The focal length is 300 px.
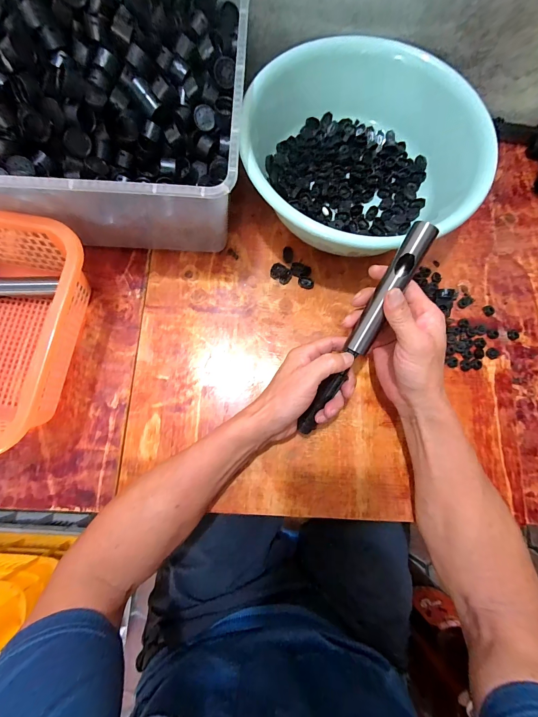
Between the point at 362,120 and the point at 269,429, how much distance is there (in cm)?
47.6

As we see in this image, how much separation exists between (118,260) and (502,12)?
1.865 feet

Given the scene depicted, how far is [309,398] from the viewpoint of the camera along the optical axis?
293 mm

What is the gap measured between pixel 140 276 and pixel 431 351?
1.217 ft

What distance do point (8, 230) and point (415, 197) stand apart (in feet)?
1.73

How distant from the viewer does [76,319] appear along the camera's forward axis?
0.37 m

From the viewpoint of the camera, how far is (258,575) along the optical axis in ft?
1.45

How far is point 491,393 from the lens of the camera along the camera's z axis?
0.39 meters

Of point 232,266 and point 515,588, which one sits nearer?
point 515,588

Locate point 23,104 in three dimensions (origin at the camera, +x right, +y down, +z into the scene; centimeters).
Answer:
(-25.3, -26.2, 30.4)

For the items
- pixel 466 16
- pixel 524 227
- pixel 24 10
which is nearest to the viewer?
pixel 24 10

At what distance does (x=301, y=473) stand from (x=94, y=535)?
8.96 inches

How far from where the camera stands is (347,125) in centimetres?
44.9

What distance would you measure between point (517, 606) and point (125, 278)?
56.5 centimetres

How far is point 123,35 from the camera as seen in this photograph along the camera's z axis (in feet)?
1.01

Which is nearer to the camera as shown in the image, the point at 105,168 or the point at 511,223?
the point at 105,168

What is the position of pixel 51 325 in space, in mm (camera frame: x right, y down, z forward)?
(-222, -34, 302)

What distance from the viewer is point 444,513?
314mm

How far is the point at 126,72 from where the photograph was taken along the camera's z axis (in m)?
0.32

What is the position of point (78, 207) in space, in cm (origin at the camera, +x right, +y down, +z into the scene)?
(-21.0, -16.7, 32.5)

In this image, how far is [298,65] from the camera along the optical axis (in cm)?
37.6

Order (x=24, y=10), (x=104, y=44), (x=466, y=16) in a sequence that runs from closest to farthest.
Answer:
(x=24, y=10) < (x=104, y=44) < (x=466, y=16)

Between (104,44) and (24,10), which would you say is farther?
(104,44)
